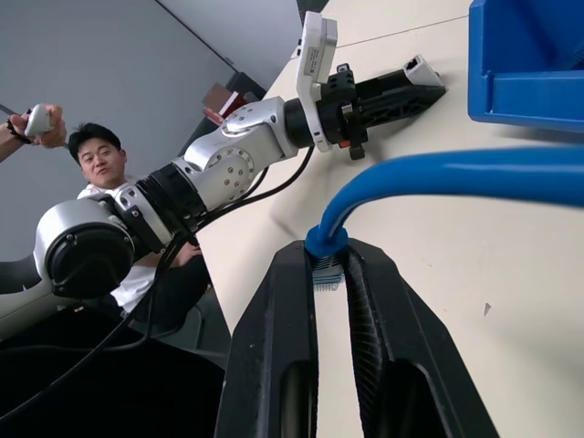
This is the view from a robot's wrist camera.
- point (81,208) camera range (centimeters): 30
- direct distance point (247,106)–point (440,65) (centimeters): 19
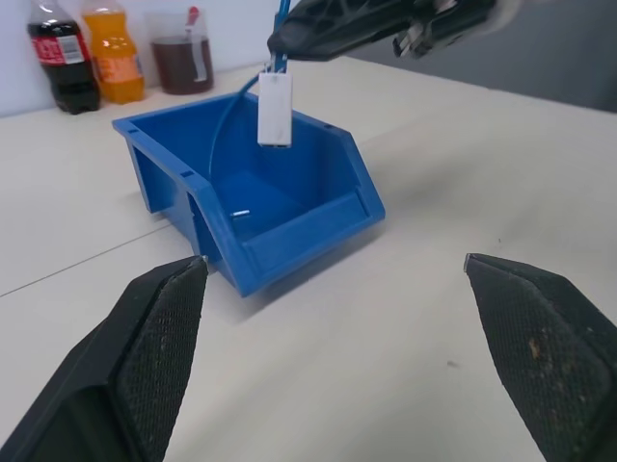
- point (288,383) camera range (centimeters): 19
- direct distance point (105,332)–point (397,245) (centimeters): 24
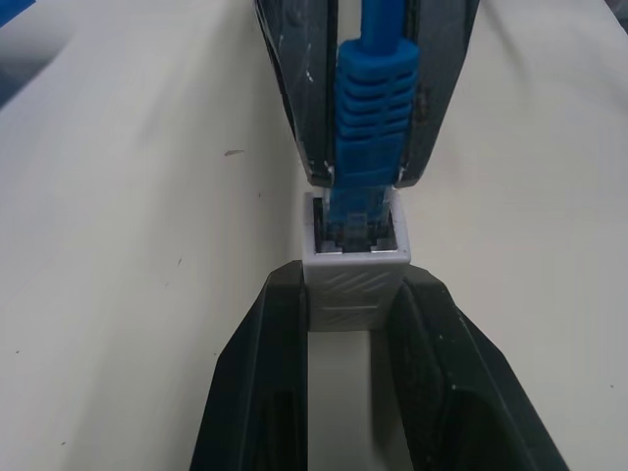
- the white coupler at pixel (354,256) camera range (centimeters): 7
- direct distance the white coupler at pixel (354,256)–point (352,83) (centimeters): 3
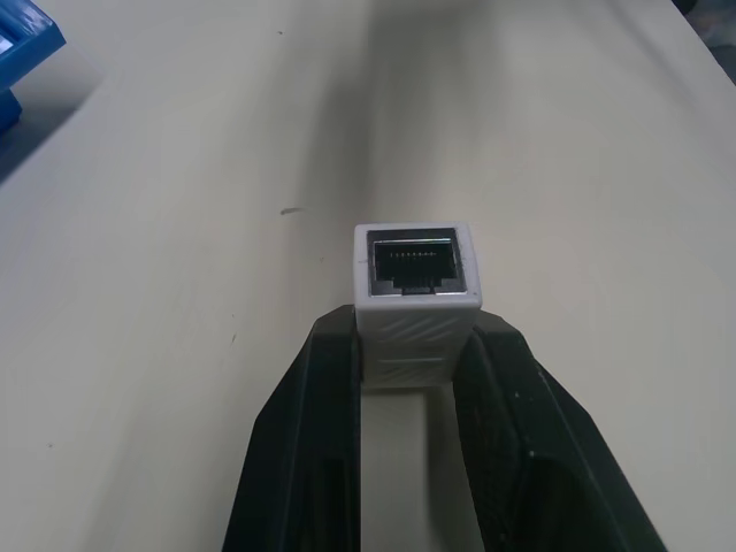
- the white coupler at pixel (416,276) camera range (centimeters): 8
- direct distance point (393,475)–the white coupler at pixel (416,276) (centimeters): 4
